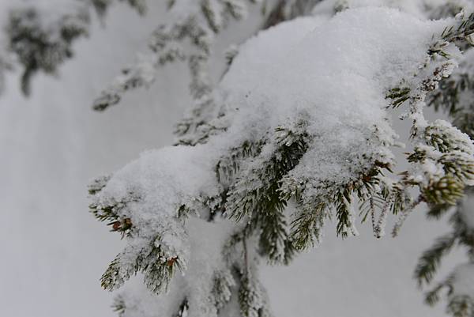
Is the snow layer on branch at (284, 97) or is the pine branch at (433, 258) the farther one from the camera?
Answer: The pine branch
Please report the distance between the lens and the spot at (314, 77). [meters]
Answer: Around 0.390 m
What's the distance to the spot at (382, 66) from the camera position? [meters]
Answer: Around 0.385 m
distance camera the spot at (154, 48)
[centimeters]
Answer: Around 72.4 cm
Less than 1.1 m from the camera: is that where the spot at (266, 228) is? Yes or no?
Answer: Yes
